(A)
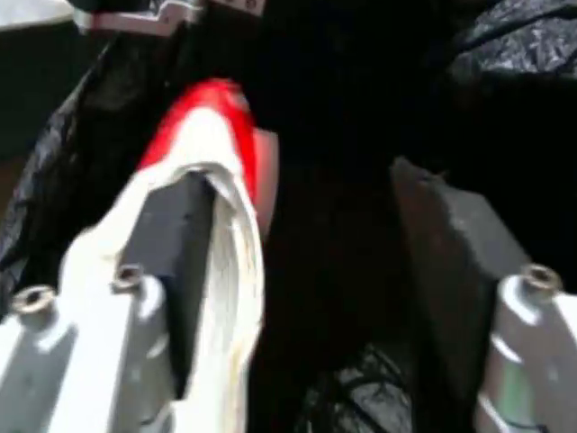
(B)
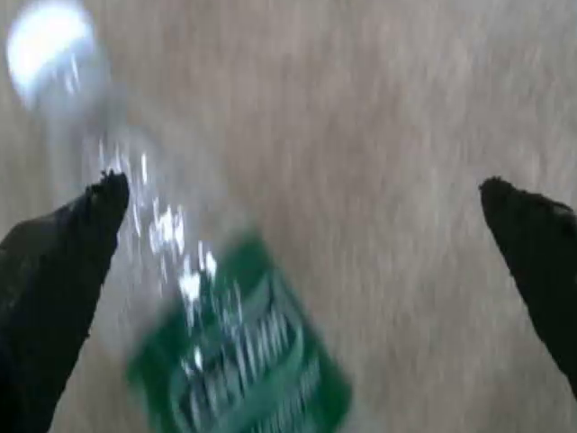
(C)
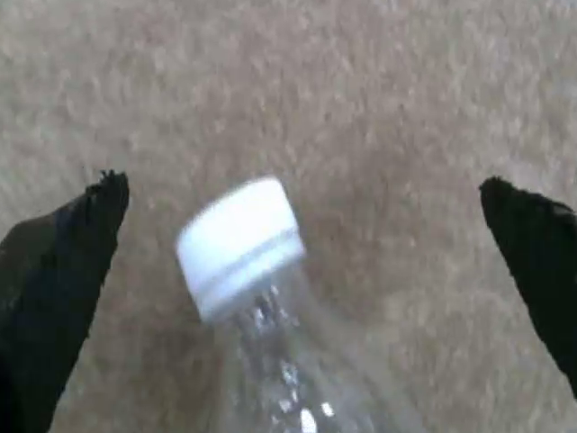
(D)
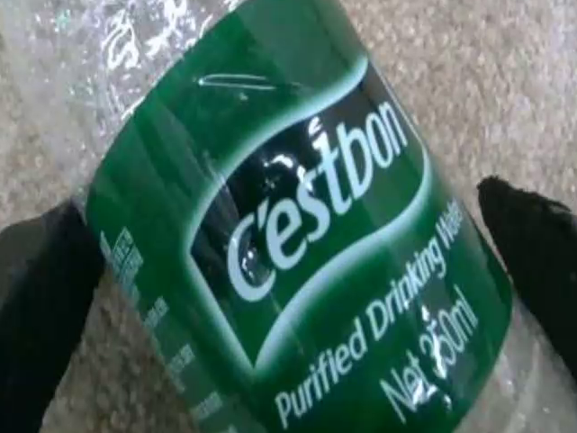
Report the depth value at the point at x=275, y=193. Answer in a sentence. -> It's 2.6 inches away.
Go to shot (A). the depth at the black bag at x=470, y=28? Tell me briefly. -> Maybe 7.3 inches.
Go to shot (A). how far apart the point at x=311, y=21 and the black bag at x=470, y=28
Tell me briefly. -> roughly 3.0 inches
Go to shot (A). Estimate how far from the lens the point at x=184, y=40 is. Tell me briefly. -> 8.5 inches from the camera.
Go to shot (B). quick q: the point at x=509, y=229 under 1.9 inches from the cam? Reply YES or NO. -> NO
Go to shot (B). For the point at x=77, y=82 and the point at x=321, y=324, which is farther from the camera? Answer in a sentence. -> That would be the point at x=321, y=324.
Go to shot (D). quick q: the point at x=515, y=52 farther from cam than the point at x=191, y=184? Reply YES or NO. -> YES
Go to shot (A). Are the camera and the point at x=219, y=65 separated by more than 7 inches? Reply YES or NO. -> YES
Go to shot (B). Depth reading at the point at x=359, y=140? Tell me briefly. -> About 8.9 inches from the camera.
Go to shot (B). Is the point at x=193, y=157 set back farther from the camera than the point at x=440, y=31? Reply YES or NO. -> NO
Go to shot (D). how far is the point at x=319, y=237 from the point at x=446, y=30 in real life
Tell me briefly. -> Somewhere around 3.4 inches.
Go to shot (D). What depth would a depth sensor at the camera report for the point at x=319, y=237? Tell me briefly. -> Roughly 2.6 inches from the viewpoint.
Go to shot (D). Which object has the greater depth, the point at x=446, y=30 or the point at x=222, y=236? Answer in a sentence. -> I'd go with the point at x=446, y=30.
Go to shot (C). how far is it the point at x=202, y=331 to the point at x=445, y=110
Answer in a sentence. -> That's roughly 4.3 inches.
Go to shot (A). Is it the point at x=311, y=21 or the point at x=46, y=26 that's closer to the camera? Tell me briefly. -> the point at x=311, y=21
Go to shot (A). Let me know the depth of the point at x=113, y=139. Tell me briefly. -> Roughly 8.6 inches.
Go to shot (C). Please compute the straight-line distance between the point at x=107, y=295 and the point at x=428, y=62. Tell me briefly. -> Just about 5.2 inches.
